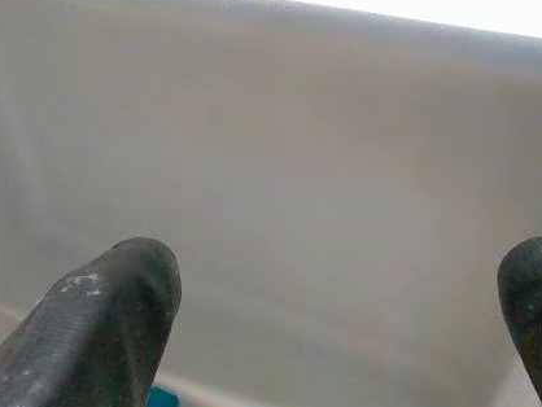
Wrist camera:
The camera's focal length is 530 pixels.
Give me the direct distance from point (7, 370) to point (540, 30). Measure in centimeters. -> 13.1 centimeters
What's the depth of point (69, 298) in this frame? Measure in centimeters. -> 7.3 centimeters
Could you check which is nearer to the camera, point (300, 390) or point (92, 336)? -> point (92, 336)
